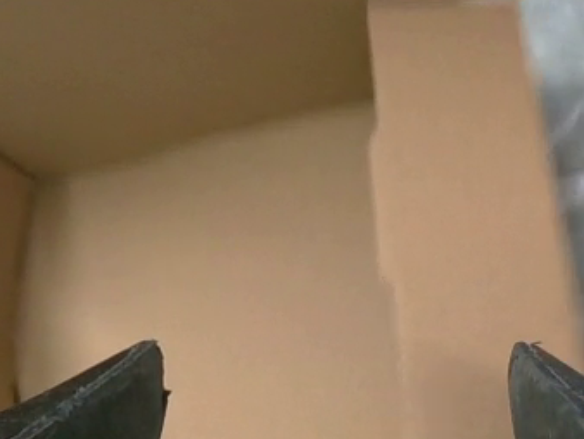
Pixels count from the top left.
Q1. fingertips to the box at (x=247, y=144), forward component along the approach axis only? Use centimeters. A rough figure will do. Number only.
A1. 20

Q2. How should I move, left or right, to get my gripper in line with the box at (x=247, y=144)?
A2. left

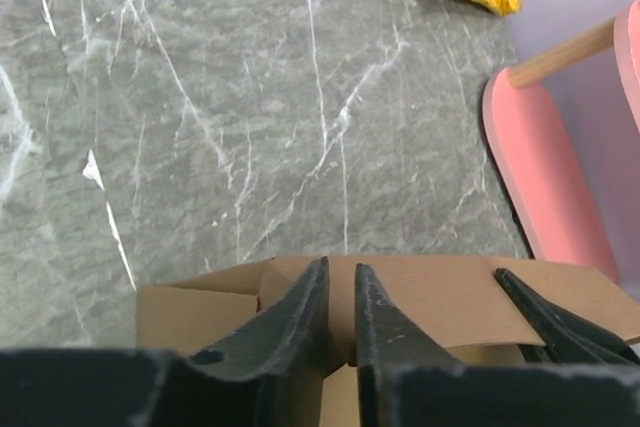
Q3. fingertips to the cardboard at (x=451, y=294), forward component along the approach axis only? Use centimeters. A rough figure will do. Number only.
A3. 2

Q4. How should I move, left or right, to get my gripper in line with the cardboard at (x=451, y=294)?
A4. right

